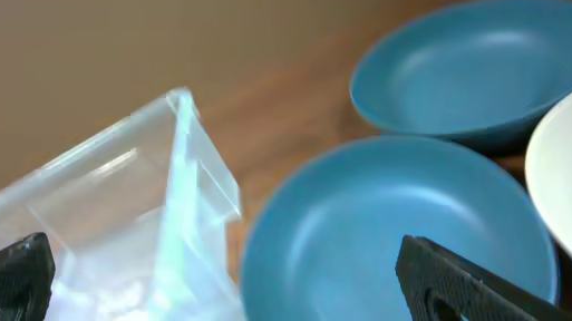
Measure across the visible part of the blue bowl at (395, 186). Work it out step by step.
Physical size ≈ 19.3 cm
Opposite edges: (253, 228), (544, 228)
Apparent size = 544 - 253 = 291 px
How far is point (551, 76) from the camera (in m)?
0.31
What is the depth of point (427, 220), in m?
0.28
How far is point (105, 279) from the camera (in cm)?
43.3
